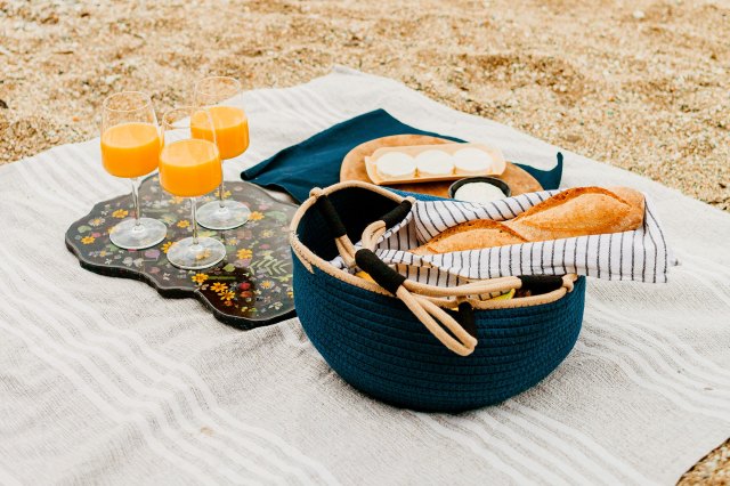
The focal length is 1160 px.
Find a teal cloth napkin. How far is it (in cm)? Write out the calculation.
Location: (337, 146)
Edge pixels: (241, 173), (560, 158)
Apparent size = sqrt((560 - 241)^2 + (173 - 158)^2) = 319 px
Real size: about 53.5 cm
Distance from the camera = focal length * real size / apparent size = 1160 * 53.5 / 319 = 194.5 cm
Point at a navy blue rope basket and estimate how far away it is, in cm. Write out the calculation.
Location: (400, 335)
Edge pixels: (293, 258), (544, 377)
Apparent size = sqrt((544 - 293)^2 + (377 - 258)^2) = 278 px
Real size: about 31.6 cm
Distance from the camera = focal length * real size / apparent size = 1160 * 31.6 / 278 = 131.9 cm
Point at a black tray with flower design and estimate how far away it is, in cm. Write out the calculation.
Location: (217, 285)
Edge pixels: (71, 226), (290, 272)
Apparent size = sqrt((290 - 71)^2 + (272 - 226)^2) = 224 px
Real size: about 31.1 cm
Distance from the camera = focal length * real size / apparent size = 1160 * 31.1 / 224 = 161.1 cm
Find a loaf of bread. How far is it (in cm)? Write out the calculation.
Location: (548, 221)
Edge pixels: (413, 251), (643, 201)
Apparent size = sqrt((643 - 413)^2 + (251 - 201)^2) = 235 px
Real size: about 28.0 cm
Distance from the camera = focal length * real size / apparent size = 1160 * 28.0 / 235 = 138.2 cm
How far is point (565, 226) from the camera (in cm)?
137.0
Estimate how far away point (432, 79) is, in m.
2.512
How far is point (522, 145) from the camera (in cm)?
206.6
